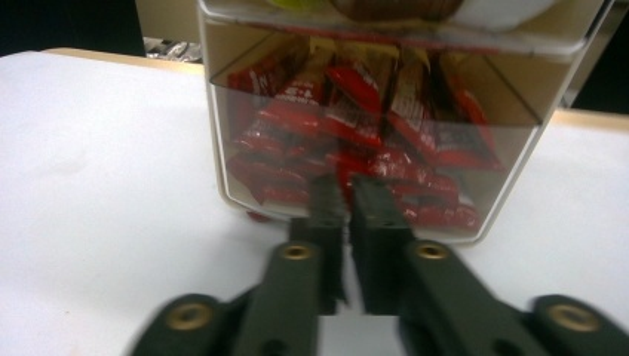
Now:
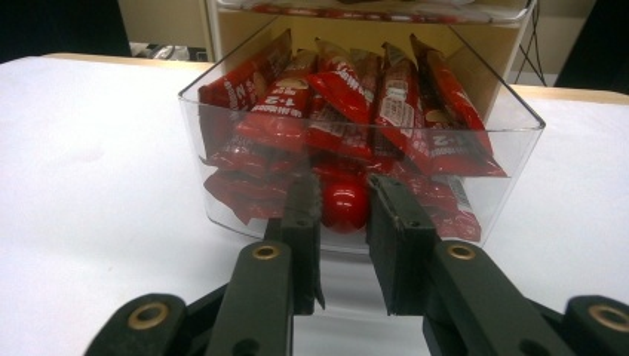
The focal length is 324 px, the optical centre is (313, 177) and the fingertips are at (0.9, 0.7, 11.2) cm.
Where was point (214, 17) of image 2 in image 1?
[201, 26]
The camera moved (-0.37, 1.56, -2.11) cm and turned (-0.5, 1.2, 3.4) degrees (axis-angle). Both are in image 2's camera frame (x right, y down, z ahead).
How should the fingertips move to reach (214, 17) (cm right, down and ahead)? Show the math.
Match in image 1: (201, 26)
Lens distortion: small
Corrected for the turn = (201, 26) rotated by (0.5, -1.2, -3.4) degrees = (184, 29)
Shift in x = 184 − 214 = -30 px
Pixels from centre = 184 − 313 = -129 px
Depth = (focal length × move right − pixels from centre × move ahead) ÷ shift = (324 × (-0.37) − (-129) × (-2.11)) ÷ (-30) = (-119.88 − 272.19) ÷ (-30) = -392.07 ÷ (-30) = 13.1 cm
Right of the camera ≈ -4.1 cm
Down from the camera ≈ -6.6 cm
Offset = (right, down, depth) − fingertips = (-4.1, -6.6, 13.1) − (0.9, 0.7, 11.2) = (-5.0, -7.3, 1.9) cm
Between the fingers? no
